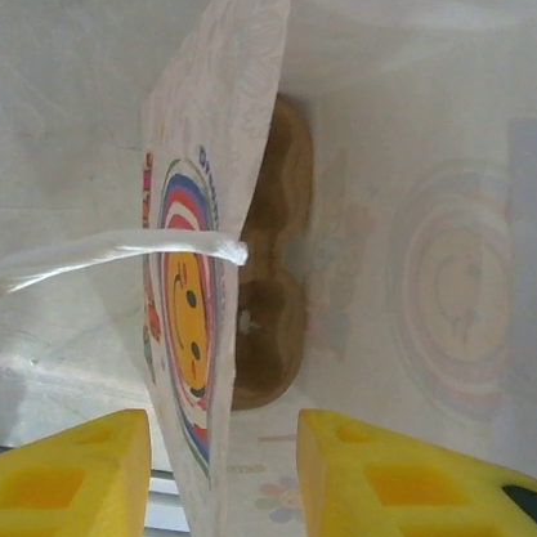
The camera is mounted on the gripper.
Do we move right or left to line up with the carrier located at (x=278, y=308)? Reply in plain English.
Relative to the end effector, the carrier located at (x=278, y=308) falls on the right.

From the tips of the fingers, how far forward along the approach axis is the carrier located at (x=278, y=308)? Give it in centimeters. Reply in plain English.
Depth-wise, along the approach, the carrier located at (x=278, y=308) lies in front of the fingers by 22.9 cm.

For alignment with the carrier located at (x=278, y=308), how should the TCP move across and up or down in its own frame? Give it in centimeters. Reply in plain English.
Aligning the claw with the carrier located at (x=278, y=308) in the tool frame takes 4.1 cm to the right and 12.2 cm down.

